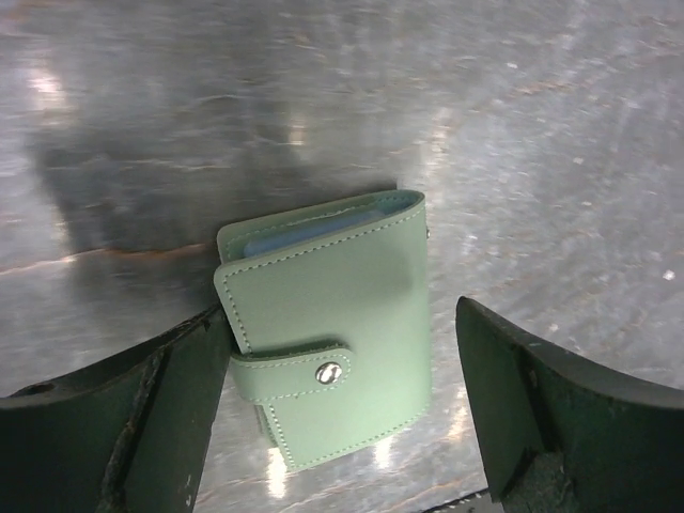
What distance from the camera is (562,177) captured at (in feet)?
0.638

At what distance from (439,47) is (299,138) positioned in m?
0.059

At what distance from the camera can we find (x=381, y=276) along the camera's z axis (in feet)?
0.465

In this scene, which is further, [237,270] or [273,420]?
[273,420]

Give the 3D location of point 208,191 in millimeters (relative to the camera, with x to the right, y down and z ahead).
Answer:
(-44, -21, 133)

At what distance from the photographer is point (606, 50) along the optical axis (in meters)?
0.176

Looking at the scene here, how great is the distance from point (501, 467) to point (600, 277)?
173 mm

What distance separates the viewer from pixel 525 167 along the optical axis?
18.3cm

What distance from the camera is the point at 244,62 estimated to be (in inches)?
4.84

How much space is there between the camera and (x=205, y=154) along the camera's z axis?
12.8 cm

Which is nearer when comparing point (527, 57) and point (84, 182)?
point (84, 182)

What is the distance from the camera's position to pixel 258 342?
137 mm

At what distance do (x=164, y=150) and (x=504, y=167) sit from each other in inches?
5.24

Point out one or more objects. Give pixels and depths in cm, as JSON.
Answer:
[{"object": "metal snap", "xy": [328, 371], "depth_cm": 14.7}, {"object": "card holder", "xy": [330, 321], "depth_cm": 14.1}]

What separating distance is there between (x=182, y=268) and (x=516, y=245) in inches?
5.86

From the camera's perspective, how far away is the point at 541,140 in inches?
7.11

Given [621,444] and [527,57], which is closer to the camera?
[621,444]

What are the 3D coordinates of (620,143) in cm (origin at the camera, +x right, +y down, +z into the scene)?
(13.2, -5.5, 20.1)
